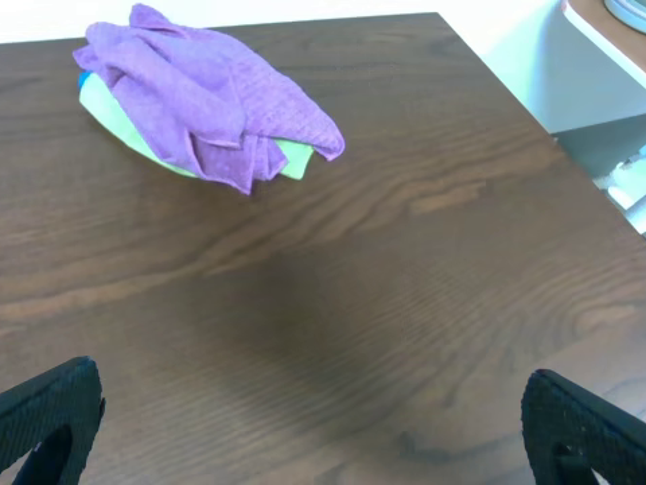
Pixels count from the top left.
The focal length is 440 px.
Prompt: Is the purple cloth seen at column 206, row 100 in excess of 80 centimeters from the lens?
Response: No.

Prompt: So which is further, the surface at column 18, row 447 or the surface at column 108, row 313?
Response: The surface at column 108, row 313.

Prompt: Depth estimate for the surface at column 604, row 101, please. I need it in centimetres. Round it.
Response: 135 centimeters.

